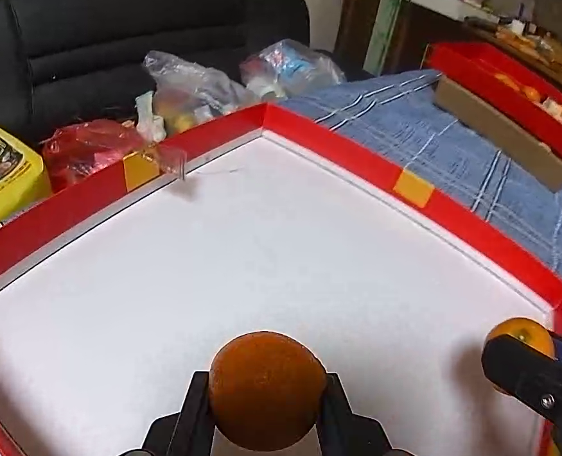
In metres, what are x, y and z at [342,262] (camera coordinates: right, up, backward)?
(0.034, -0.019, -0.215)

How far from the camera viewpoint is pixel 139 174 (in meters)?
0.21

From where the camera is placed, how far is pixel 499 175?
373mm

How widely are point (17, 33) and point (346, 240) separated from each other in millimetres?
955

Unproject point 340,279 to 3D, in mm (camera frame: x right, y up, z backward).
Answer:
(31, -27, -205)

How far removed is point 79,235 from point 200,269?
0.07 meters

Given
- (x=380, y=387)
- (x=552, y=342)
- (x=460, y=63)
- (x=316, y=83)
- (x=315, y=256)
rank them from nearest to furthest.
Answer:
1. (x=552, y=342)
2. (x=380, y=387)
3. (x=315, y=256)
4. (x=460, y=63)
5. (x=316, y=83)

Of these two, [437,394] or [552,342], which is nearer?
[552,342]

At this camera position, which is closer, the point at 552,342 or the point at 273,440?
the point at 273,440

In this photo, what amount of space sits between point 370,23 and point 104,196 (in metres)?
1.46

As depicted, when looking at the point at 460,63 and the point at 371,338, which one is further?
the point at 460,63

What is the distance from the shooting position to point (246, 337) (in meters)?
0.11

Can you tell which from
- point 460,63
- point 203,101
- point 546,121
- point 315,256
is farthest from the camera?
point 203,101

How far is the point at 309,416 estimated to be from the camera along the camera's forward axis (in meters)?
0.10

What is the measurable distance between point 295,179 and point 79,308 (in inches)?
6.45

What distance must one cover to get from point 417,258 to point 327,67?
843mm

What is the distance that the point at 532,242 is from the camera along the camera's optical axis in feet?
0.97

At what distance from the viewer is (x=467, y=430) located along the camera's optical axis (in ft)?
0.50

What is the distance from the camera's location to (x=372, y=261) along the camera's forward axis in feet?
0.73

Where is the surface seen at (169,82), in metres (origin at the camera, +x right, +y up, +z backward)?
(-0.241, 0.331, -0.816)

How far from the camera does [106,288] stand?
6.54 inches

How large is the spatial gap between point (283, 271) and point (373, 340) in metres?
0.06

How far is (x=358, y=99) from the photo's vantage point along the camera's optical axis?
0.42 meters
